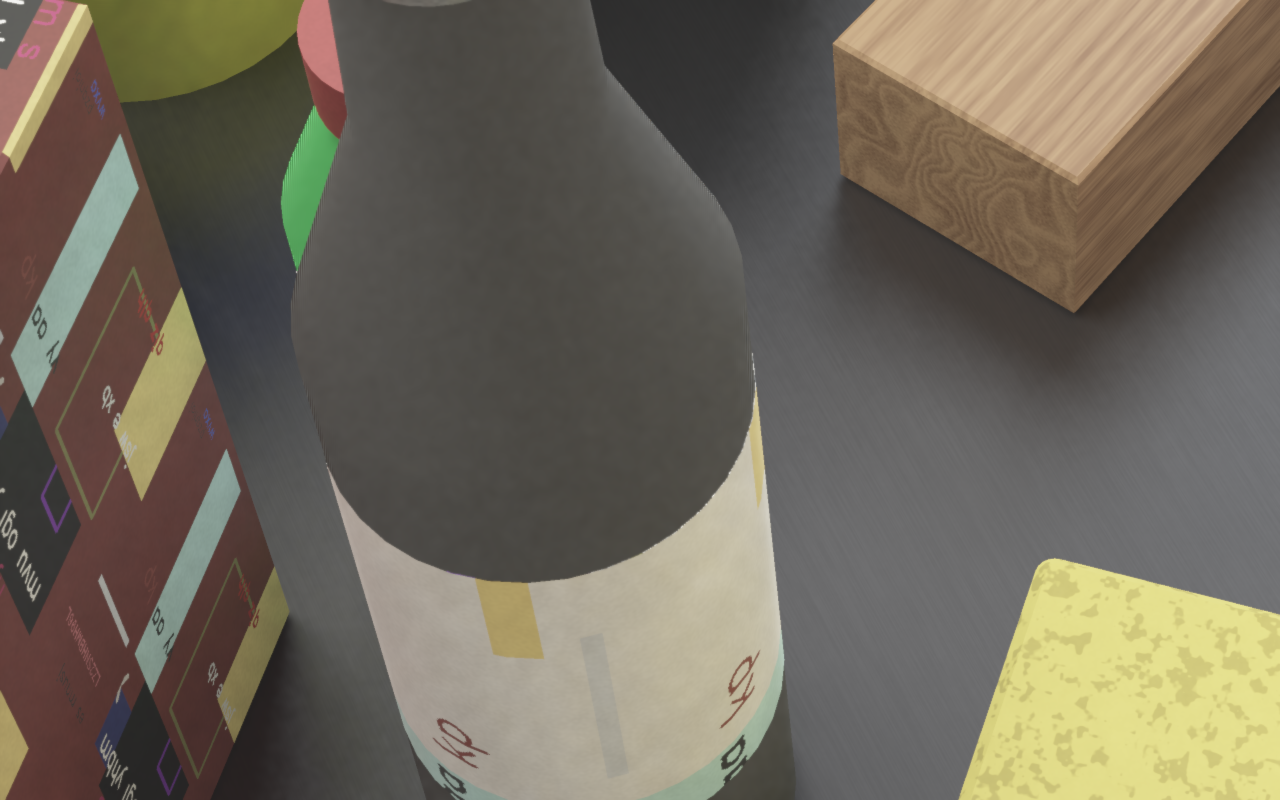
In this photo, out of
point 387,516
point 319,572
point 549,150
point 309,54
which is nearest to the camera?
point 549,150

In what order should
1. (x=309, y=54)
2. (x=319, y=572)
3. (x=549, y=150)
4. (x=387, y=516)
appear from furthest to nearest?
1. (x=319, y=572)
2. (x=309, y=54)
3. (x=387, y=516)
4. (x=549, y=150)

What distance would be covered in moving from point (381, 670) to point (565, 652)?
0.117 m

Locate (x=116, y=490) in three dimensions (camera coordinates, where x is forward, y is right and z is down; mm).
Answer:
(505, -76, 13)

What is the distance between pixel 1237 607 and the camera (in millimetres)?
533

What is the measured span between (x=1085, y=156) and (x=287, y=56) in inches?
6.47

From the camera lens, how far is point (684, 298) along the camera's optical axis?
17.19 inches

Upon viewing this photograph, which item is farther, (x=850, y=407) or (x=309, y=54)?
(x=850, y=407)

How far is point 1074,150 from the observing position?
23.01 inches

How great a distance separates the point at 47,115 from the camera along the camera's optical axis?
455 mm

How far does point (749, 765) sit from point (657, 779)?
0.023 meters

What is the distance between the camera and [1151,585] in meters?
0.536

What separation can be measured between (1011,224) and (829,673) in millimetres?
88

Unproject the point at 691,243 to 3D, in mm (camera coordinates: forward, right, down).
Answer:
(438, 7, -20)

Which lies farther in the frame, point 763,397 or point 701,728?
point 763,397

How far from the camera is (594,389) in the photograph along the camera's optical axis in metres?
0.432

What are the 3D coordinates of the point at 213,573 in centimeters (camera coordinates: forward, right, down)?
(55.2, -6.8, 2.8)

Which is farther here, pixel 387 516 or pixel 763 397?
pixel 763 397

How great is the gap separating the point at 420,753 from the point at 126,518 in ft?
0.189

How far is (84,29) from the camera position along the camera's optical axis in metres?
0.461

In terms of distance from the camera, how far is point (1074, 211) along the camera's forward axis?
58.8 cm

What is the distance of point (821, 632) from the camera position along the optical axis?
1.908 feet

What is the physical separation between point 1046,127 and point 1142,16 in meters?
0.029
